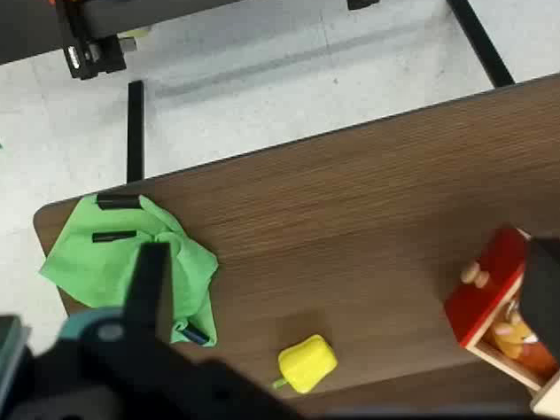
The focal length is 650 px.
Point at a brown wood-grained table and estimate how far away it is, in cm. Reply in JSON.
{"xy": [373, 176], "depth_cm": 65.1}
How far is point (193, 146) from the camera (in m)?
1.408
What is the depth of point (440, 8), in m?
1.289
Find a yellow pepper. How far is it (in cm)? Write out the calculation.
Location: (307, 362)
Endpoints: (284, 348), (317, 384)
Apparent size = √((317 - 284)² + (384 - 348)²) = 49 px
Real size ≈ 5.1 cm
Distance = focal length · real size / apparent size = 650 · 5.1 / 49 = 67.7 cm
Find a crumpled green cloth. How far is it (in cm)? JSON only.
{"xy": [96, 259], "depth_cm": 70.1}
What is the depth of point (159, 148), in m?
1.415
